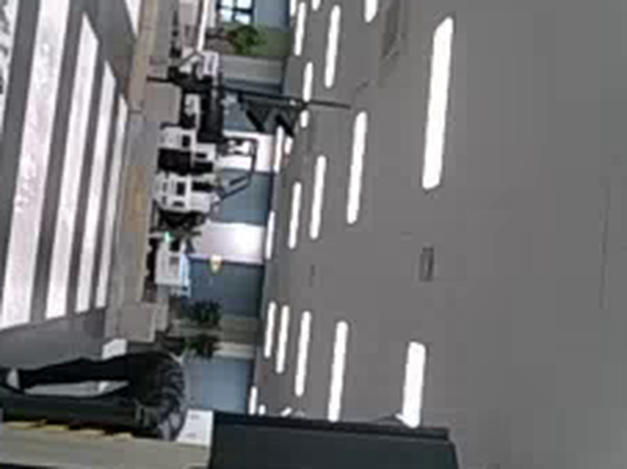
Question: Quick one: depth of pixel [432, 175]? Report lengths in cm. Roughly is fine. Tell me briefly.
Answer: Relative to the camera, pixel [432, 175] sits at a depth of 466 cm.

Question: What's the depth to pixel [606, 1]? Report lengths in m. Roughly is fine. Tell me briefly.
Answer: From where the picture was taken, pixel [606, 1] is about 2.89 m away.

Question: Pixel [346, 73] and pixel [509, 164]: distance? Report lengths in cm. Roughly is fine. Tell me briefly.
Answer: Going straight from pixel [346, 73] to pixel [509, 164] covers 496 cm.

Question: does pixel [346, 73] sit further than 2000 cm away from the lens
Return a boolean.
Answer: false

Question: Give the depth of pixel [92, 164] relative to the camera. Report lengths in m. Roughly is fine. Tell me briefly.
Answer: The distance between the lens and pixel [92, 164] is 4.87 m.

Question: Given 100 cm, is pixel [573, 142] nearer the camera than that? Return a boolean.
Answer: false

